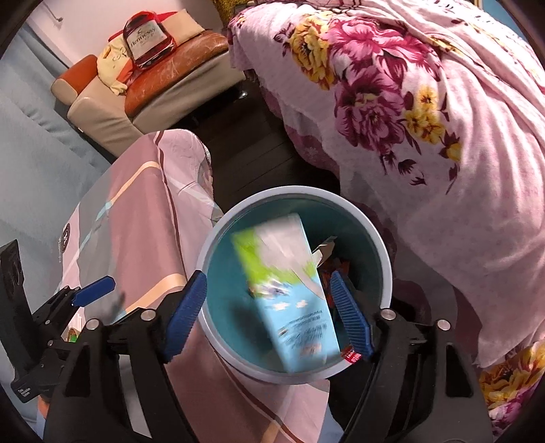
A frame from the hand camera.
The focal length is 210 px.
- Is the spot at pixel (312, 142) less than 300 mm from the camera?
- No.
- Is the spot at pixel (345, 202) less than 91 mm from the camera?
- No.
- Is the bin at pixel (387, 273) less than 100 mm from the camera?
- No.
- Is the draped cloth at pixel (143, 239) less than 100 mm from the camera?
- No.
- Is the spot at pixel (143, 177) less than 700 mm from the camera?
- Yes.
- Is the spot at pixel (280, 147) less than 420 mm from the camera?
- No.
